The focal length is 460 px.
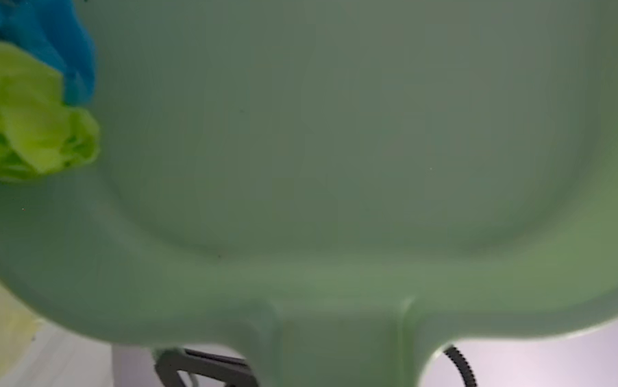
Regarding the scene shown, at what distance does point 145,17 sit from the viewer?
10.4 cm

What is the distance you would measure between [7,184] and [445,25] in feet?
0.300

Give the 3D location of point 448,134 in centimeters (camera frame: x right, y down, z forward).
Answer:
(3.1, -1.2, 9.9)

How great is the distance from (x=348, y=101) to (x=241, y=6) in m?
0.030

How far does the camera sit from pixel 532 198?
0.097 meters

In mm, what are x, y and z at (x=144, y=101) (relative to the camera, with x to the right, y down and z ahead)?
(-35, -19, 105)

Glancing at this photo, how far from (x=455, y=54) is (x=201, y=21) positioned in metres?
0.055

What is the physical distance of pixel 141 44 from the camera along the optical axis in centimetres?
10.5

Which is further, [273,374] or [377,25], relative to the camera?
[377,25]

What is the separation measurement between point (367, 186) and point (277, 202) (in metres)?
0.020

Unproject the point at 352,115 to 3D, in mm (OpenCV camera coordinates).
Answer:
(10, -16, 102)

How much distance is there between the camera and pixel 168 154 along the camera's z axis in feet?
0.348

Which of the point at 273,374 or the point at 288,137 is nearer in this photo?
the point at 273,374

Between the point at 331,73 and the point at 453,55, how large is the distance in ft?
0.087

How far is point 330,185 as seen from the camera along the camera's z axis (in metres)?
0.103

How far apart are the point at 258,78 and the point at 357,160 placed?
27 millimetres

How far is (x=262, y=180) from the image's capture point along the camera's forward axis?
0.105 meters

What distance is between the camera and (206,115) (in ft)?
0.343

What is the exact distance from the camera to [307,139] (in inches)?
4.06

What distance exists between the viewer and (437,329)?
0.242 ft
